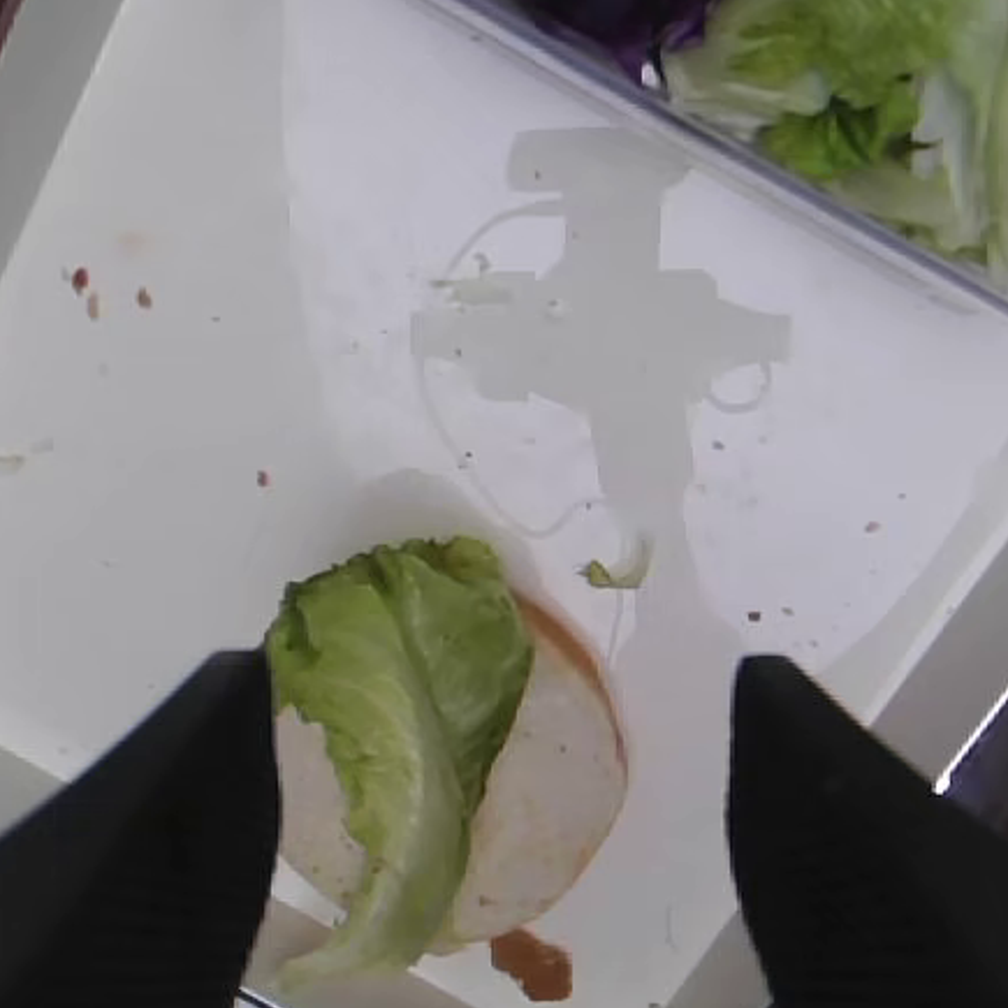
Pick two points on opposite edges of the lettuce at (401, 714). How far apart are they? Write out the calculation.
True size ≈ 10.1 cm
Opposite edges: (396, 547), (410, 962)
Apparent size = √((410 - 396)² + (962 - 547)²) = 415 px
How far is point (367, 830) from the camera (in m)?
0.255
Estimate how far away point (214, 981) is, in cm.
10.1
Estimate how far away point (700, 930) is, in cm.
29.2
